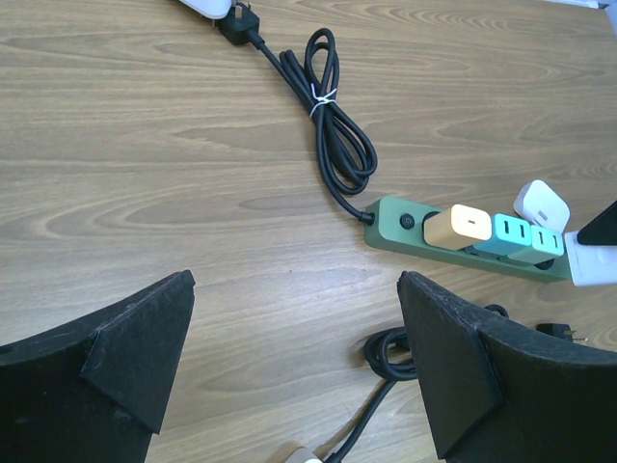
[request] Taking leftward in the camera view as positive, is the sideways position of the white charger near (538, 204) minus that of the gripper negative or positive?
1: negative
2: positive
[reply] 1
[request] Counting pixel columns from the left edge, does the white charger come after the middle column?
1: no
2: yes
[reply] 2
